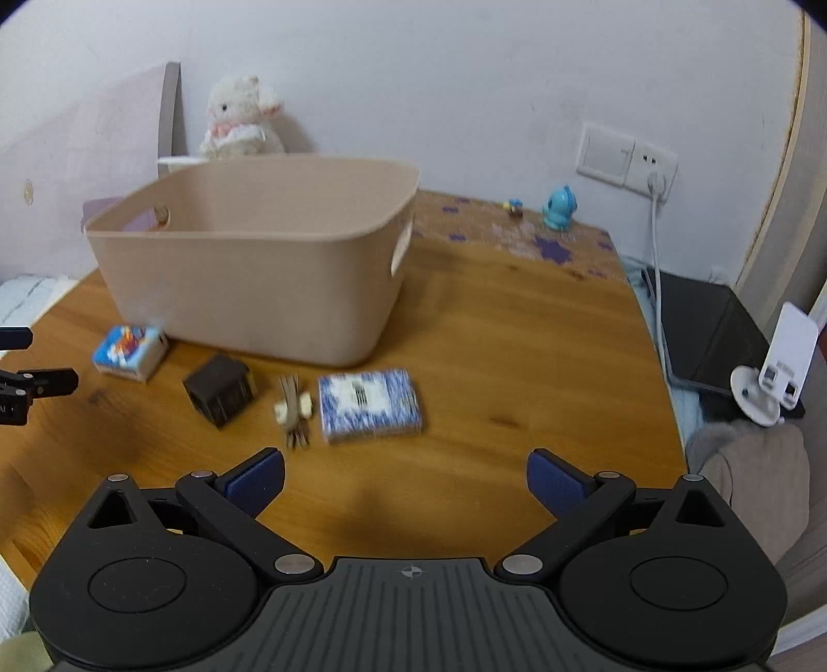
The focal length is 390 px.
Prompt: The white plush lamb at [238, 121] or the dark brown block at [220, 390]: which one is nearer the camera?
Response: the dark brown block

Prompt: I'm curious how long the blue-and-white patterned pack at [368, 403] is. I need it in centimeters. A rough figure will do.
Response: 7 cm

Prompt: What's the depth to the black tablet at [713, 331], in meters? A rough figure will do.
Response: 0.45 m

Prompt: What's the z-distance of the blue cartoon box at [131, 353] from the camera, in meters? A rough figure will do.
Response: 0.27 m

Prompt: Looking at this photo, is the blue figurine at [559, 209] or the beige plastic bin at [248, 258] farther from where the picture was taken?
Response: the blue figurine

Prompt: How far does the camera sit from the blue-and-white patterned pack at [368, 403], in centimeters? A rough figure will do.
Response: 25 cm

